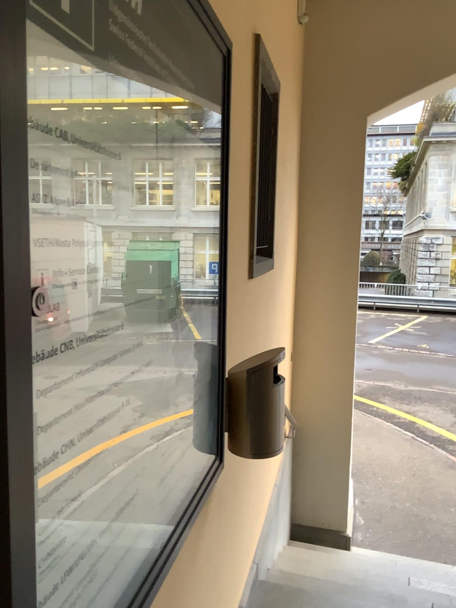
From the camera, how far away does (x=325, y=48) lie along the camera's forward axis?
3.82 meters

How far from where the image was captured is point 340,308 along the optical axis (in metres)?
4.01

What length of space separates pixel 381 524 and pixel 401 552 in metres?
0.44

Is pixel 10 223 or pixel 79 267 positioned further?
pixel 79 267

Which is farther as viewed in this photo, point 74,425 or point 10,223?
point 74,425

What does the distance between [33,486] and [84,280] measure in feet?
0.86

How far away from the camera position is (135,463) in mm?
913

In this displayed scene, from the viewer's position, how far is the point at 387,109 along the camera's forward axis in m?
3.79

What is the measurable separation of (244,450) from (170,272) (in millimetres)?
807

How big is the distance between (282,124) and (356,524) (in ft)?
11.6

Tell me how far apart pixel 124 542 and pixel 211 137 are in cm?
88

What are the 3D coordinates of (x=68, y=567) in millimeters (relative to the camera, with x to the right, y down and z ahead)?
(-205, 339, 702)

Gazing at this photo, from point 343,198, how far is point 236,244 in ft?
7.53

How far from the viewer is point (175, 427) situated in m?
1.14

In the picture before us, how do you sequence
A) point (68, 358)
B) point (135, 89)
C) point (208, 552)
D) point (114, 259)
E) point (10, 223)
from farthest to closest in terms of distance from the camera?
point (208, 552) > point (135, 89) > point (114, 259) > point (68, 358) > point (10, 223)

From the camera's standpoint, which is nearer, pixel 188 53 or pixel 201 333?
pixel 188 53

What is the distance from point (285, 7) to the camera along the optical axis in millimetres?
2739

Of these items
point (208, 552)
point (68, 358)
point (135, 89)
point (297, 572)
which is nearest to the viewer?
point (68, 358)

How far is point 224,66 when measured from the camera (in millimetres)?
1259

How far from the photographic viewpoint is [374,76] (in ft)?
12.3

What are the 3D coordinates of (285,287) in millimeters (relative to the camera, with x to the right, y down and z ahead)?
(323, -92, 3034)

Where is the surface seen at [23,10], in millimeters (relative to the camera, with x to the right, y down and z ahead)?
(-194, -278, 503)

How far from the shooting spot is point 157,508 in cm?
103
